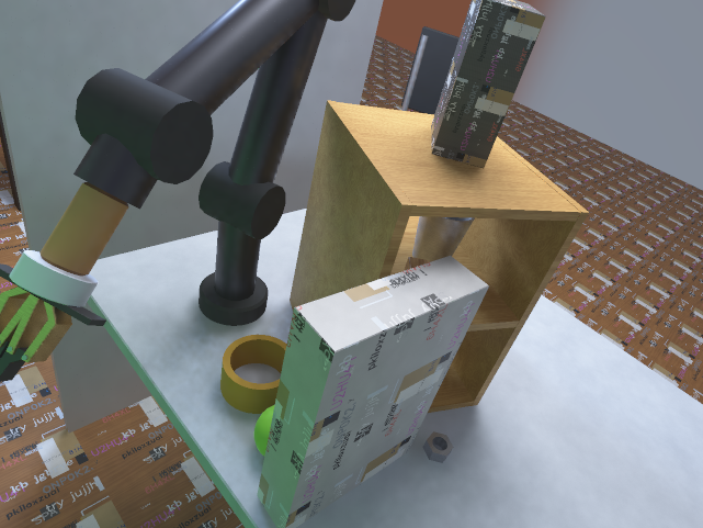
1. Calculate the distance from the box near (484,76) to the nut near (433,450). Give it in cm. Answer in JSON.
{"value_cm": 45.0}
2. In terms of depth, which comes first from the camera: the nut near (433,450) or the box near (484,76)? Answer in JSON.
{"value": "box"}
3. Out of the spot at (123,86) and the spot at (247,67), which one is the farther away? Answer in JSON.
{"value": "spot at (247,67)"}
4. Depth estimate for the spot at (31,272), please. Give it in cm. Answer in JSON.
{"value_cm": 41.5}
